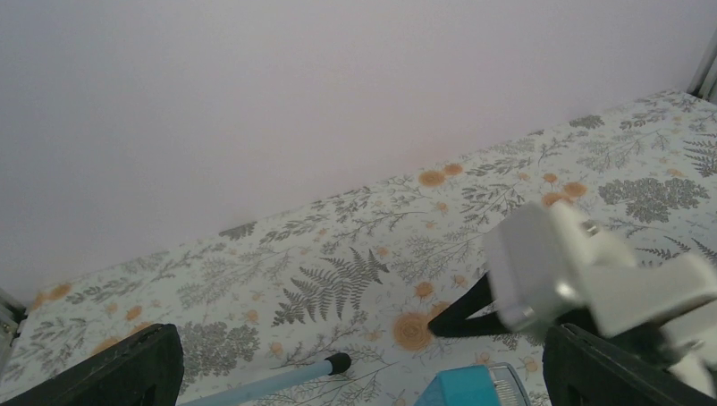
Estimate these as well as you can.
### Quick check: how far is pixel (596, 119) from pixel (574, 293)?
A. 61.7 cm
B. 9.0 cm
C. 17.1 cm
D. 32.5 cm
A.

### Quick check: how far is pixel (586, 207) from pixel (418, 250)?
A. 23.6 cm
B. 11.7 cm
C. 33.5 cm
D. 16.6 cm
A.

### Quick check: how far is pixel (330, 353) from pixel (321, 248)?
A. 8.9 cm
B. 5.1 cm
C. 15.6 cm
C.

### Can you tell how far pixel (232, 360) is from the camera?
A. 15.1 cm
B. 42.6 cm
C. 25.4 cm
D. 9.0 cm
B.

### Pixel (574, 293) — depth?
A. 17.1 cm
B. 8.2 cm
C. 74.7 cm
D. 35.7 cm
A.

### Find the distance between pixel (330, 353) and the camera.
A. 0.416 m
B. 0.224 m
A.

